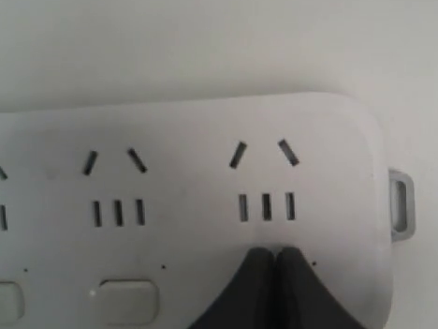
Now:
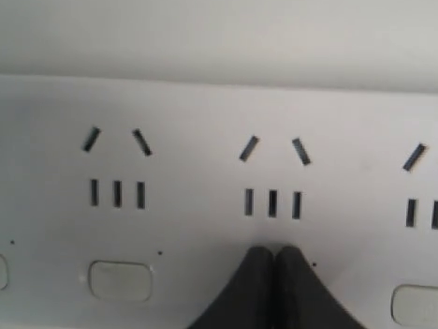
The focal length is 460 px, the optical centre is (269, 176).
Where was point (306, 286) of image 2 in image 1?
on the gripper
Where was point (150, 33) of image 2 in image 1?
out of view
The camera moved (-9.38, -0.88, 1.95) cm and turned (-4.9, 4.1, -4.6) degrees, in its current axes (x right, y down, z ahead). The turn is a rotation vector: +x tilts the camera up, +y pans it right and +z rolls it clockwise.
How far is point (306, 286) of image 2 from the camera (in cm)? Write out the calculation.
Same point in image 1: it moves with the camera, so can't triangulate
Depth by eye ~ 9.4 cm
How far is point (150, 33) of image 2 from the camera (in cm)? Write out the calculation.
Same point in image 1: out of view, so can't triangulate
Depth by eye ~ 12.8 cm
